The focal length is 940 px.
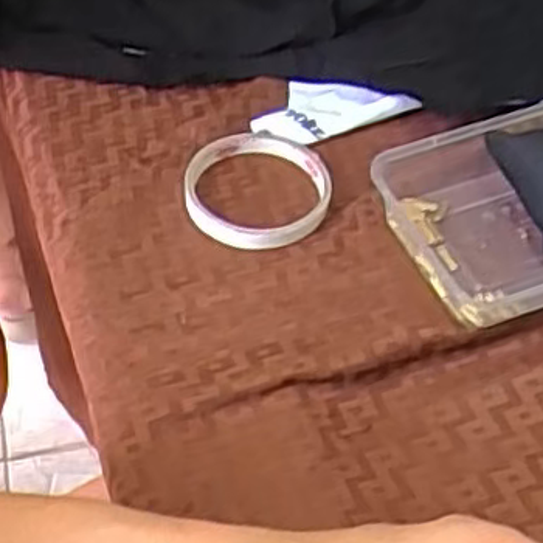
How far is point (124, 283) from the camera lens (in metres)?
0.509

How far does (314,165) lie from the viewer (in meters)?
0.572

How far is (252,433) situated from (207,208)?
140mm

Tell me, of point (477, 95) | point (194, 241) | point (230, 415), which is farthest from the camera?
point (477, 95)

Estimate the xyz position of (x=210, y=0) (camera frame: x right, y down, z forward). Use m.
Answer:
(-0.042, -0.186, 0.650)

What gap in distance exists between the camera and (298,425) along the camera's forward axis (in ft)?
1.545

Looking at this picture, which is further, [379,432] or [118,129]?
[118,129]

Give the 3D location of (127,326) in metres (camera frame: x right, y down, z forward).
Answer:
(-0.076, 0.029, 0.492)

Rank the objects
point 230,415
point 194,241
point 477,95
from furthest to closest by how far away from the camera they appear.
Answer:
point 477,95, point 194,241, point 230,415

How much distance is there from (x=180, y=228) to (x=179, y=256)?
20 mm

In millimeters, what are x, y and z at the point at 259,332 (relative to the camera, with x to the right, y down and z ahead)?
(-6, 32, 495)

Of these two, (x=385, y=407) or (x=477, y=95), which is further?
(x=477, y=95)

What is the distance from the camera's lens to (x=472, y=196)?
567 mm

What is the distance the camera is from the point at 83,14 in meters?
0.645

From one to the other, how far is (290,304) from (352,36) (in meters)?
0.212

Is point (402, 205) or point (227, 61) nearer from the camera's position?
point (402, 205)

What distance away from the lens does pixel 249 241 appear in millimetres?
529

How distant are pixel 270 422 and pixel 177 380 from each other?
0.052 meters

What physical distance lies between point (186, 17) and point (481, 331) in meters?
0.298

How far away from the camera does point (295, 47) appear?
0.634 metres

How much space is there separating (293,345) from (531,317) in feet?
0.442

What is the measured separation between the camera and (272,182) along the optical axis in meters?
0.566

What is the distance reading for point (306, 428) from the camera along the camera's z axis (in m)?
0.472
